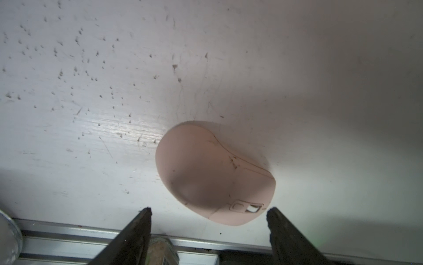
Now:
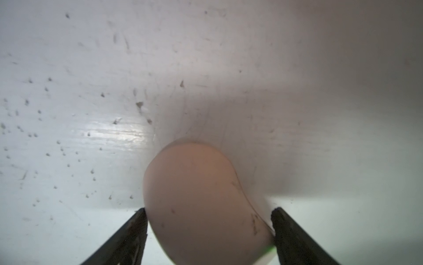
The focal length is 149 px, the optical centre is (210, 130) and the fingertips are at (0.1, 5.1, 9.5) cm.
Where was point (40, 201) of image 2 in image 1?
[84, 135]
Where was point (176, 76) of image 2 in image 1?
[203, 49]
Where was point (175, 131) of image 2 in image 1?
[196, 90]
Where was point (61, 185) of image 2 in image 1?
[103, 123]
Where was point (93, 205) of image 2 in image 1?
[124, 144]
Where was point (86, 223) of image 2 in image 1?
[115, 160]
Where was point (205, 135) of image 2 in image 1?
[217, 97]
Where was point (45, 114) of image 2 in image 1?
[107, 64]
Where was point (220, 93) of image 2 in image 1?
[231, 66]
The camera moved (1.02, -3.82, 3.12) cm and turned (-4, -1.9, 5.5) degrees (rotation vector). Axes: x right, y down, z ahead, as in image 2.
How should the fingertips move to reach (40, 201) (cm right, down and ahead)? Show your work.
In image 1: (84, 135)
Lens distortion: small
With the camera's turn undone = (84, 135) rotated by (4, 1.9, -5.5) degrees = (93, 136)
Parallax in y = 136 - 201 = -65 px
Pixels from centre = 136 - 130 = 6 px
Depth = (focal length * move down - pixels from centre * move ahead) / parallax = (149 * (-3.82) - 6 * 3.12) / (-65) = (-569.18 - 18.72) / (-65) = -587.9 / (-65) = 9.0 cm
Right of the camera ≈ -10.3 cm
Down from the camera ≈ 4.0 cm
From the fingertips = (right, down, depth) - fingertips = (-10.3, 4.0, 9.0) - (0.1, 5.1, 9.5) = (-10.4, -1.1, -0.5) cm
Between the fingers? no
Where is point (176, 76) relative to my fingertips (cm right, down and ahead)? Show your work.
In image 1: (203, 49)
Lens distortion: small, but non-square pixels can throw off triangulation
Depth by eye ≈ 7.8 cm
Right of the camera = (x - centre x) * depth / focal length = (176 - 210) * 7.8 / 149 = -1.8 cm
Down from the camera = (y - centre y) * depth / focal length = (76 - 130) * 7.8 / 149 = -2.8 cm
From the fingertips = (right, down, depth) - fingertips = (-1.8, -2.8, 7.8) - (0.1, 5.1, 9.5) = (-1.9, -7.9, -1.7) cm
Between the fingers? no
